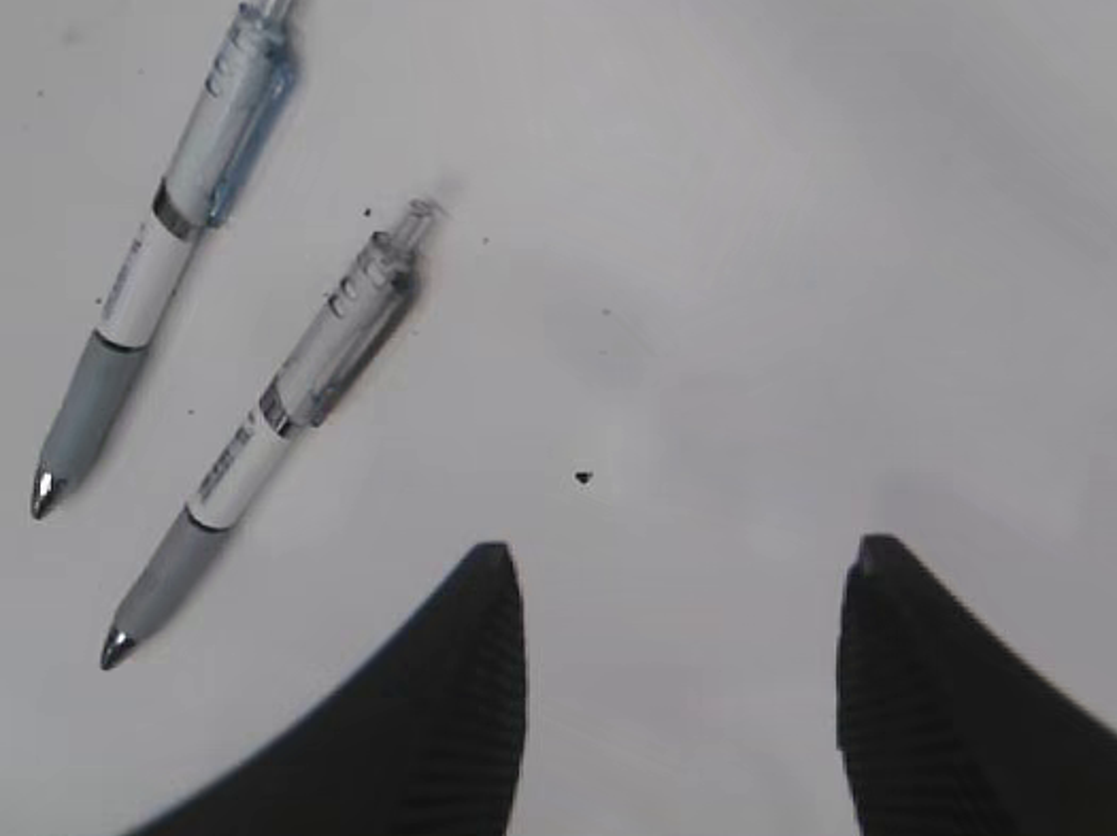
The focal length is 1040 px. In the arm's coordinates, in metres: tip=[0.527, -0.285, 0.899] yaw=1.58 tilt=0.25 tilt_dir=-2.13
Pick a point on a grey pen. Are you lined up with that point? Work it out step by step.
Grey pen: pixel (247, 84)
Where the gripper would land: (772, 324)
Offset right in the picture ≈ -0.117 m
Offset up in the picture ≈ 0.048 m
Picture right, in the arm's axes = (cos(yaw), sin(yaw)) = (cos(1.58), sin(1.58)) = (-0.009, 1.000)
Picture up, in the arm's axes = (-sin(yaw), cos(yaw)) = (-1.000, -0.009)
Move = offset right * picture right + offset up * picture up = -0.117 * (-0.009, 1.000) + 0.048 * (-1.000, -0.009) = (-0.047, -0.117) m
Target = tip + move = (0.527, -0.285) + (-0.047, -0.117) = (0.480, -0.402) m
Length of the move = sqrt((-0.047)^2 + (-0.117)^2) = 0.126 m
Lined up (within 0.02 m)? 0.126 >= 0.02, so no
